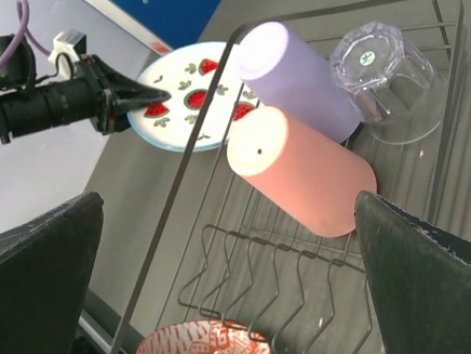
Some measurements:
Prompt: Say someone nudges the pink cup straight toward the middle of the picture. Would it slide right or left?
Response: Left

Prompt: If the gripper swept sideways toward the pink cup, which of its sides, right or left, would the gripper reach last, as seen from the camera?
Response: Right

